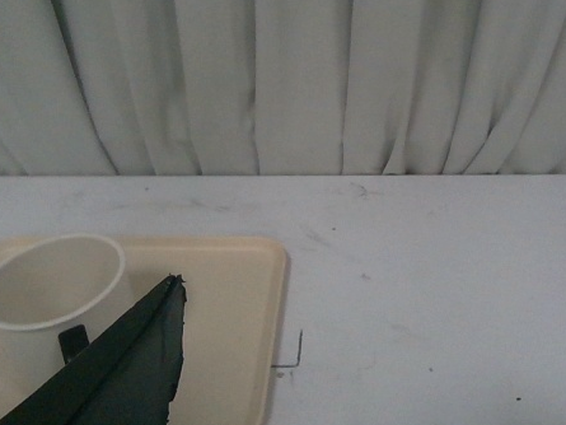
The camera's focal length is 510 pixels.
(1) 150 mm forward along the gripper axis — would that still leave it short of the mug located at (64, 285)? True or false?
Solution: true
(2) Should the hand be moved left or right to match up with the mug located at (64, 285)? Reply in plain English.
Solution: For alignment with the mug located at (64, 285), the direction of travel is left.
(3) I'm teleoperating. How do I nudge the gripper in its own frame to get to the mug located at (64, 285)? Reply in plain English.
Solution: The hand-frame displacement from the fingertips to the mug located at (64, 285) is 223 mm to the left, 219 mm down and 227 mm forward.
